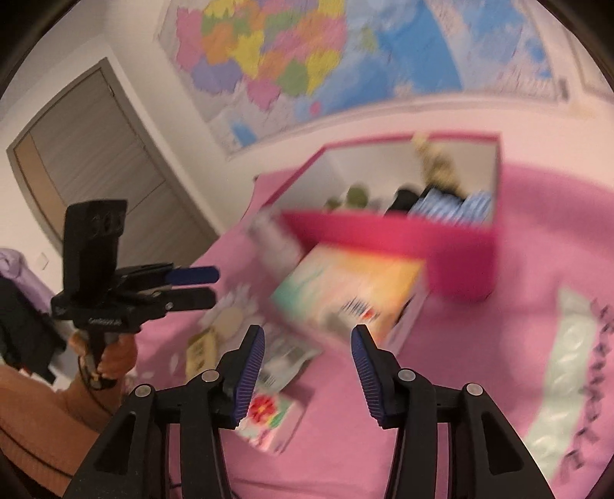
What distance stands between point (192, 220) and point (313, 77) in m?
1.309

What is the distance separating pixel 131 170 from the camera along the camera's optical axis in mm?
1035

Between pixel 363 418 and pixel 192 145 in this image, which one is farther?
pixel 192 145

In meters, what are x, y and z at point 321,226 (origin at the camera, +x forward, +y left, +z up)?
(0.242, -0.013, 0.044)

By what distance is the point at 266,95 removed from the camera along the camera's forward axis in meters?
0.411

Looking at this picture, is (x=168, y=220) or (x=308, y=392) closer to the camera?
(x=308, y=392)

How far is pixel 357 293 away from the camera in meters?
0.186

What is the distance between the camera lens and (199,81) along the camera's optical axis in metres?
0.492

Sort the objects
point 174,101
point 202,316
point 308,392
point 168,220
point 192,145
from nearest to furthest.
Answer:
point 308,392, point 202,316, point 174,101, point 192,145, point 168,220

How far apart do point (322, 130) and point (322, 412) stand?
1.495ft

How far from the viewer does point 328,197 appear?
398 mm

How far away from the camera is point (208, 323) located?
344mm

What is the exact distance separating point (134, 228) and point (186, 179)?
1.481ft

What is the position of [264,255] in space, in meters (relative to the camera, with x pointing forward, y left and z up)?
(0.258, 0.049, 0.015)

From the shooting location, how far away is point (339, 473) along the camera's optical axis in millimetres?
132

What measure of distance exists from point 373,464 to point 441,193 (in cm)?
27.1

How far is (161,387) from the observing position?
0.281m
